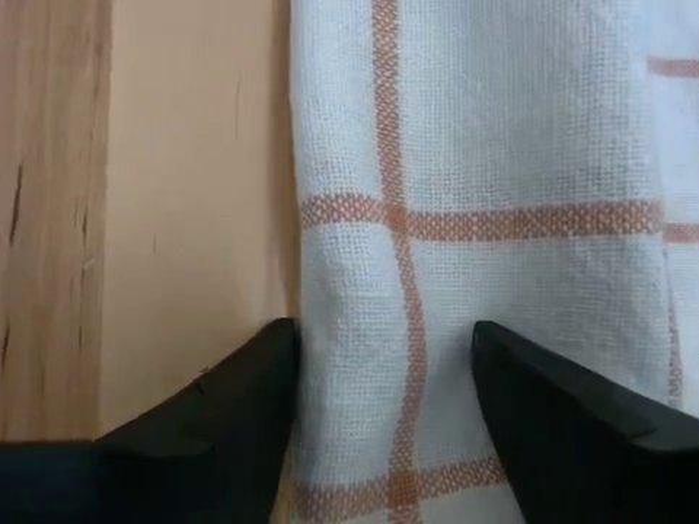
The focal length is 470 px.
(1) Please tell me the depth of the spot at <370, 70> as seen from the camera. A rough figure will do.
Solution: about 11 centimetres
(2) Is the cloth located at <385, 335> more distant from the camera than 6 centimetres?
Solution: yes
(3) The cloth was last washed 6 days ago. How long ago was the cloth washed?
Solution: 6 days ago
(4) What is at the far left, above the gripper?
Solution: It is a light brown wooden surface with dark grain marks.
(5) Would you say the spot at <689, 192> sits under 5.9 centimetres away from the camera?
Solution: no
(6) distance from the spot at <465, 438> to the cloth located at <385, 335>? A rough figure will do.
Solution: about 3 centimetres
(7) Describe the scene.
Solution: A white woven cloth with orange-brown stripes lies folded on a light wooden surface. Two black gripper fingers reach in from the bottom of the picture, one on each side of a striped part of the cloth.
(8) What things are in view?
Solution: Checked cloth, wooden surface, black gripper fingers
